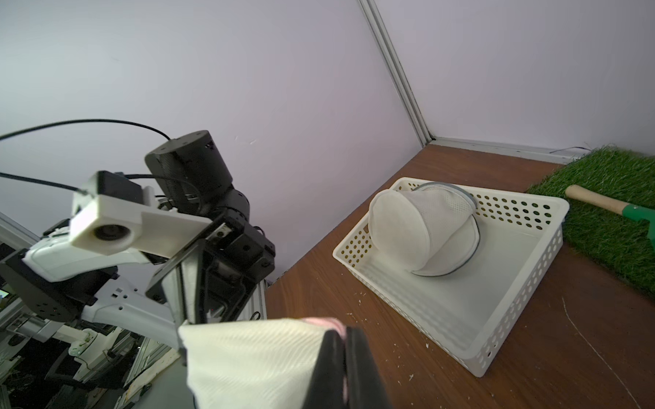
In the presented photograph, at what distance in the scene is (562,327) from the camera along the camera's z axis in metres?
0.303

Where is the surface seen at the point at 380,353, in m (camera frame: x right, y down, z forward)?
(0.093, 0.242, 0.425)

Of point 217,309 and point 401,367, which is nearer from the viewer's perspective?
point 217,309

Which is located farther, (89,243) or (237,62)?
(237,62)

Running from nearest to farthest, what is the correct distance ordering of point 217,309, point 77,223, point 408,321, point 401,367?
point 77,223 < point 217,309 < point 401,367 < point 408,321

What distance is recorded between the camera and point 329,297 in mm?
597

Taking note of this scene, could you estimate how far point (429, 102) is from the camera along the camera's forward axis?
0.745 metres

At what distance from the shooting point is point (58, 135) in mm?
590

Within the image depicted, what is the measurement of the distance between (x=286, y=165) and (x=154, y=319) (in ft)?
1.539

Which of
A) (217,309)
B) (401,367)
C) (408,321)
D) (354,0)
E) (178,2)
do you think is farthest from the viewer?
(354,0)

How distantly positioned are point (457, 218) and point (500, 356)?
202 millimetres

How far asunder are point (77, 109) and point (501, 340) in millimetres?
930

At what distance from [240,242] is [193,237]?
0.043 m

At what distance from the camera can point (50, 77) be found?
55.9 cm

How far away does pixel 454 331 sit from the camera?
1.218 ft

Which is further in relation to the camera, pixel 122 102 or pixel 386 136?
pixel 386 136

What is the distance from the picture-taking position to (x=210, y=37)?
0.618 metres

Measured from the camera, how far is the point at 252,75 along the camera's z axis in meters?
0.665

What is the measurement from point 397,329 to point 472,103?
53.5 cm

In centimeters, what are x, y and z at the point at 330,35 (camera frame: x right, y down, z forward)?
(1.0, -44.6, 69.6)

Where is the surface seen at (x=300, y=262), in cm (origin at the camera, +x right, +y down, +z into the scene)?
(-8.2, 17.3, 78.6)

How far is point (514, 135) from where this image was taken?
1.859 ft

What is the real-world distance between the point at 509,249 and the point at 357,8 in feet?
2.291
